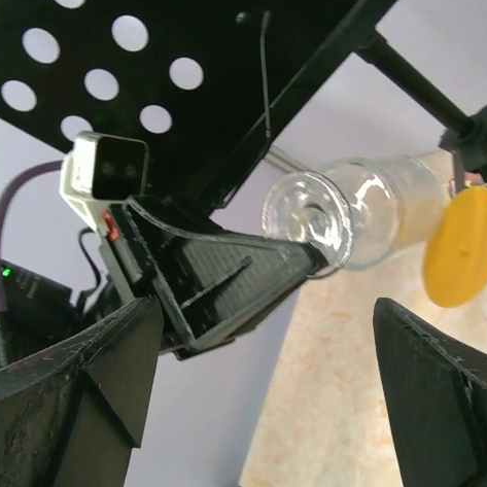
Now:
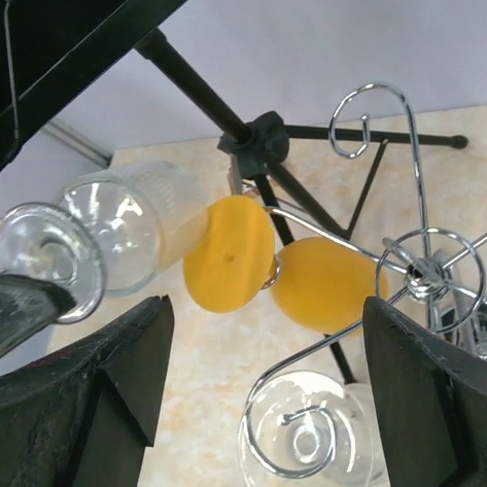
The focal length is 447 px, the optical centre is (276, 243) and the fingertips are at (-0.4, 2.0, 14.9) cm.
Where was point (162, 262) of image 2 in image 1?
[399, 239]
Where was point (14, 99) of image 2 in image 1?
[267, 107]
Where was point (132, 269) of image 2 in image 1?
[372, 243]
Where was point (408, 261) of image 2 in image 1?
out of view
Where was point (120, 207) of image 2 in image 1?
[363, 188]
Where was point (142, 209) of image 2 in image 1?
[385, 186]
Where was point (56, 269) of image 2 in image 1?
[312, 231]
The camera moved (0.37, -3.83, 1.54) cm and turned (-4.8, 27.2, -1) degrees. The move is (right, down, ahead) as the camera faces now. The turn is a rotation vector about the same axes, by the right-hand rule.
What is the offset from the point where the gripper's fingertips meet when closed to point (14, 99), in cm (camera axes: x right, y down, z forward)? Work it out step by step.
In image 1: (267, 107)
Lens distortion: small
Without the rotation = (267, 107) rotated by (4.8, -27.2, 1) degrees = (34, 40)
Shift in y = 40 - 99 = -59 px
Pixels from centre = 40 - 243 = -203 px
Depth = (focal length × move down - pixels from centre × move ahead) / shift = (447 × (-3.83) - (-203) × 1.54) / (-59) = (-1712.01 - (-312.62)) / (-59) = -1399.39 / (-59) = 23.7 cm
Right of the camera ≈ -14.0 cm
Down from the camera ≈ -7.8 cm
From the fingertips = (right, down, depth) - fingertips = (-14.0, -7.8, 23.7) - (-0.4, 2.0, 14.9) = (-13.6, -9.8, 8.8) cm
Is that point where the fingertips would close? no
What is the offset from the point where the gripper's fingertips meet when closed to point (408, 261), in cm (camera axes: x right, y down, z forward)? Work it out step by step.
In image 1: out of view, so can't triangulate
Depth by eye ≈ 22.0 cm
Right of the camera = (x - centre x) × depth / focal length = (408 - 276) × 22.0 / 447 = 6.5 cm
Down from the camera = (y - centre y) × depth / focal length = (261 - 243) × 22.0 / 447 = 0.9 cm
From the fingertips = (right, down, depth) - fingertips = (6.5, 0.9, 22.0) - (-0.4, 2.0, 14.9) = (6.9, -1.1, 7.1) cm
Is that point where the fingertips would close? no
